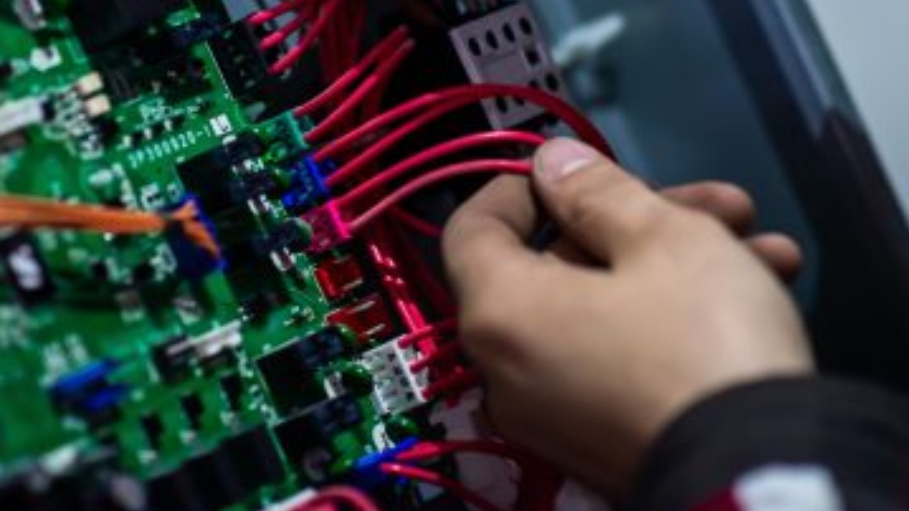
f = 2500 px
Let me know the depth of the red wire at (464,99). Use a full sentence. The red wire at (464,99) lies at roughly 729 millimetres from the camera.
